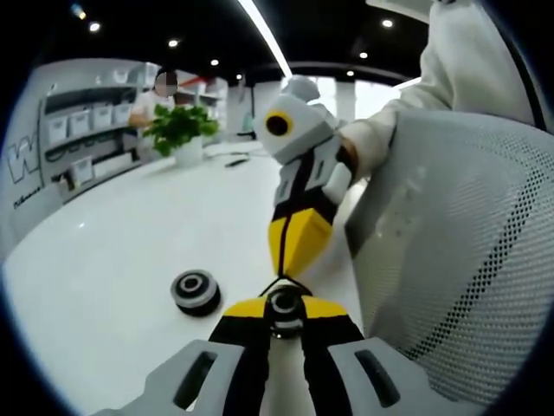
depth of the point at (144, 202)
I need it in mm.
360 millimeters, roughly.
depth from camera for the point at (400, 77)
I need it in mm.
That's 2981 millimeters.
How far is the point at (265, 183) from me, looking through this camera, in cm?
It's about 45.0 centimeters away.
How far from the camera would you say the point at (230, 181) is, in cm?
That's 47.2 centimeters.
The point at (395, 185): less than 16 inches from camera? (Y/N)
Y
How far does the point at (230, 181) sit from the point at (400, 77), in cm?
About 530.9 centimeters.
